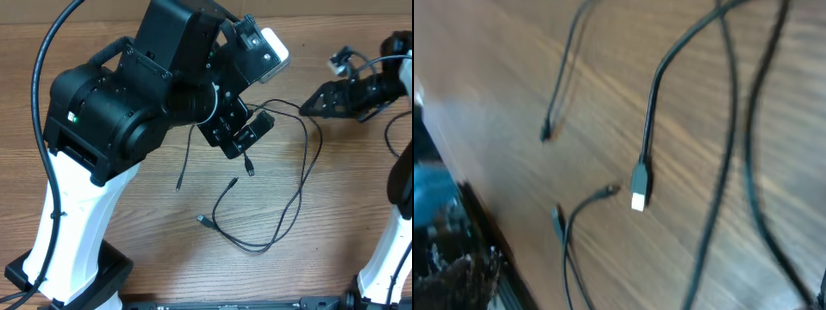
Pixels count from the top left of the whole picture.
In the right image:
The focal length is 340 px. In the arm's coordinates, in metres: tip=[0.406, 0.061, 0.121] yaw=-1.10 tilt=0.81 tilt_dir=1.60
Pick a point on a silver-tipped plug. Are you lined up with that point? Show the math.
Silver-tipped plug: pixel (639, 188)
Going straight down, the gripper lands at: (822, 194)
Error right in the image ≈ -0.146 m
Error up in the image ≈ -0.019 m
Image right, in the arm's axes = (cos(yaw), sin(yaw)) = (cos(-1.10), sin(-1.10)) = (0.454, -0.891)
Image up, in the arm's axes = (-sin(yaw), cos(yaw)) = (0.891, 0.454)
Move = error right · image right + error up · image up = -0.146 · (0.454, -0.891) + (-0.019) · (0.891, 0.454) = (-0.083, 0.121) m
Target = tip + move = (0.406, 0.061) + (-0.083, 0.121) = (0.323, 0.182) m
Length of the move = √((-0.083)² + 0.121²) = 0.147 m
Lined up (within 0.02 m)? 0.147 ≥ 0.02, so no
